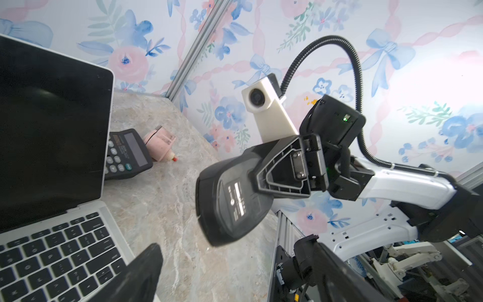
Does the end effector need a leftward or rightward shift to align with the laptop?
left
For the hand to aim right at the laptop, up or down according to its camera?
down
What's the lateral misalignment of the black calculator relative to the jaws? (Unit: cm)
24.3 to the left
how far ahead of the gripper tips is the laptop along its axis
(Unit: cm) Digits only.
8.8
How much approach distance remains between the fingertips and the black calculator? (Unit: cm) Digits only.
26.8
